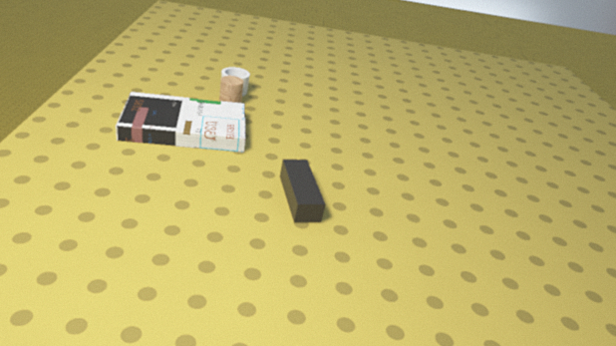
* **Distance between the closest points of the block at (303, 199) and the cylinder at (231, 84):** 6.3 inches
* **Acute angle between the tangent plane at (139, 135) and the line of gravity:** 0 deg
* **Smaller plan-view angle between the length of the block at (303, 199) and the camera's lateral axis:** 77 deg
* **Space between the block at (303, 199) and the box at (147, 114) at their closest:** 2.3 inches
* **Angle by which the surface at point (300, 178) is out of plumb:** 90 deg
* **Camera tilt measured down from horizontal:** 32 deg
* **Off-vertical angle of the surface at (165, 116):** 90 deg
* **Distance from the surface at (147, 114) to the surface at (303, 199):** 8.6 inches
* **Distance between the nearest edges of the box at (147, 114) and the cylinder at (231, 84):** 0.9 inches
